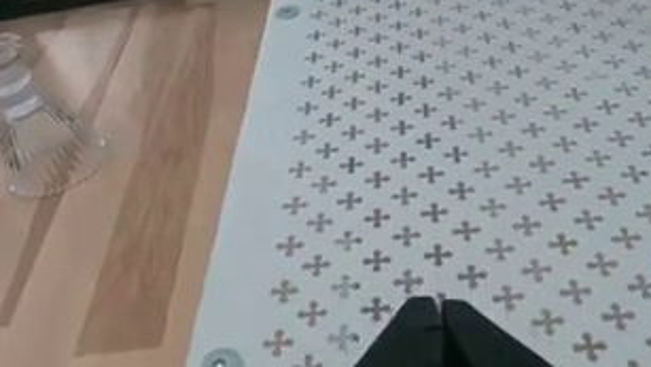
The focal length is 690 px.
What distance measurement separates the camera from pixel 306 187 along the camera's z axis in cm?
20.7

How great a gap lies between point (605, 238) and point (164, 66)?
443 millimetres

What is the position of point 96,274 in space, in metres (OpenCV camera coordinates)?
(-0.127, 0.051, 0.395)

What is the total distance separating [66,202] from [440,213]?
32.3 cm

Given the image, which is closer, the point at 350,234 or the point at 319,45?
the point at 350,234

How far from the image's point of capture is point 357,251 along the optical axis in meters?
0.184

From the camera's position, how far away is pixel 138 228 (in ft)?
1.369

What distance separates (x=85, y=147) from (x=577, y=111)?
1.209ft

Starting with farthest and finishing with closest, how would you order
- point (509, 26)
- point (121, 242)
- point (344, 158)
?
point (121, 242) > point (509, 26) > point (344, 158)

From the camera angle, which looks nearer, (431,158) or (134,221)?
(431,158)

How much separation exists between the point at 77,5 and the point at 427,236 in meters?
0.574

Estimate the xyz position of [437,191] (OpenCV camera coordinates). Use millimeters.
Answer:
(32, 3, 196)

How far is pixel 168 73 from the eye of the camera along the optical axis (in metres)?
0.545

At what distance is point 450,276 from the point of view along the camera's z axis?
17.1 cm

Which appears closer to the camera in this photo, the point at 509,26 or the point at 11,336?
the point at 509,26

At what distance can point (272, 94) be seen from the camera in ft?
0.813

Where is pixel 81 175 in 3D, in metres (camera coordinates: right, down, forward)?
(-0.159, -0.005, 0.467)

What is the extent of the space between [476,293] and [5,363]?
0.934ft

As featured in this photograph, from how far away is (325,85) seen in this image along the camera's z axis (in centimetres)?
24.6

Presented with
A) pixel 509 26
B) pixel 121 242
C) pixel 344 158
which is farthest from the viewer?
pixel 121 242

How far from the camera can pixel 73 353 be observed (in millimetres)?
356

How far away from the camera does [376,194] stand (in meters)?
0.200

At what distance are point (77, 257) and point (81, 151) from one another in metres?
0.103
